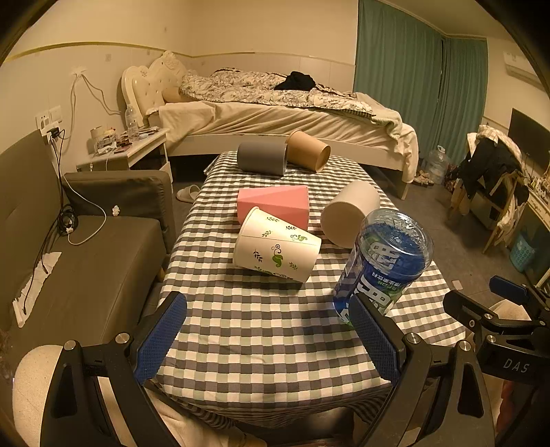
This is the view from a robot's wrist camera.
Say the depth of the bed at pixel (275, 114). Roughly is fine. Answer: 1.13 meters.
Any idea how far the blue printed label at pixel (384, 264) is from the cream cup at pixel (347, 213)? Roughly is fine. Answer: 0.12 meters.
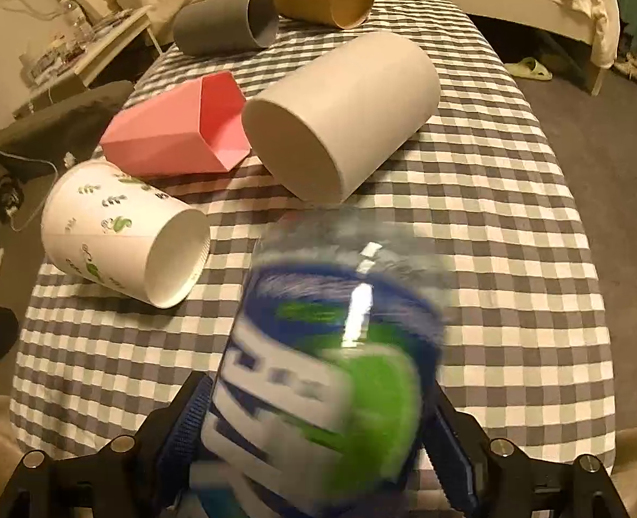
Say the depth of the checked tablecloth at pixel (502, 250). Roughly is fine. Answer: 0.16 meters.
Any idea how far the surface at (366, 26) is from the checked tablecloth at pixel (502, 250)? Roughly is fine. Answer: 0.29 meters.
